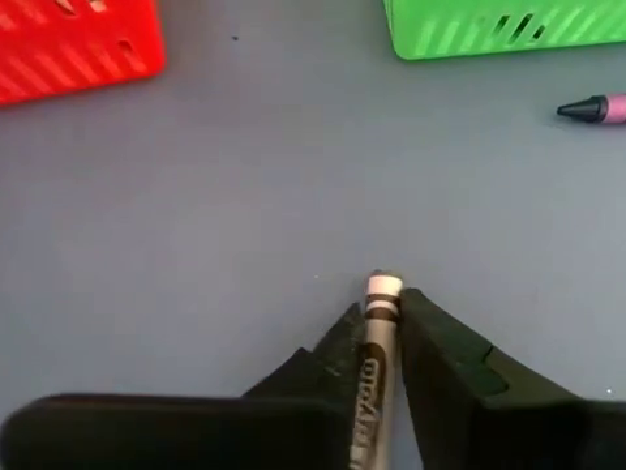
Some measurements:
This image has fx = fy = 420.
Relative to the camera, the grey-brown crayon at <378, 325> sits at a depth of 94mm.
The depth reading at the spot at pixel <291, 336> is 103mm.
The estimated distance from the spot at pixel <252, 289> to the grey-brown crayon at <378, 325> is 33mm.
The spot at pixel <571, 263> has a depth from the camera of 106mm.
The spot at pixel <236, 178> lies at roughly 117mm from the camera.
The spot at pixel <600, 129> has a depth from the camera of 117mm.
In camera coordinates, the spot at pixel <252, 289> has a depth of 107mm.
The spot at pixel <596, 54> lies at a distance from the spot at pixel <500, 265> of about 77mm.
